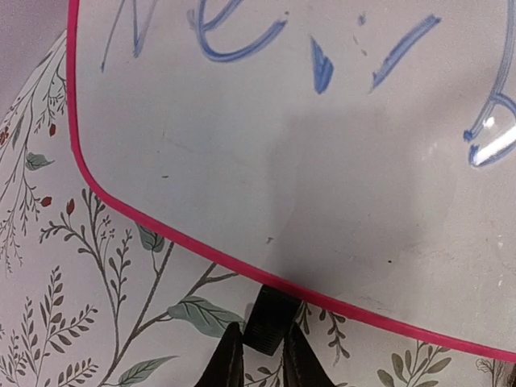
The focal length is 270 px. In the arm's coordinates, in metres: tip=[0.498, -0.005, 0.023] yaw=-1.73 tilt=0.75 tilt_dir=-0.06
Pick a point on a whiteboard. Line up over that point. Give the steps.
Whiteboard: at (321, 145)
Spot straight below the gripper: (266, 325)
Offset right in the picture ~ 0.020 m
Offset up in the picture ~ 0.052 m
Picture right, in the arm's axes = (cos(yaw), sin(yaw)) = (cos(-1.73), sin(-1.73)) = (-0.159, -0.987)
Picture up, in the arm's axes = (-sin(yaw), cos(yaw)) = (0.987, -0.159)
Move = offset right * picture right + offset up * picture up = 0.020 * (-0.159, -0.987) + 0.052 * (0.987, -0.159) = (0.048, -0.028) m
Goal = tip + move = (0.498, -0.005) + (0.048, -0.028) = (0.546, -0.033) m
Length of the move = sqrt(0.048**2 + (-0.028)**2) = 0.056 m
Lined up before the move (within 0.02 m)? 0.056 >= 0.02, so no
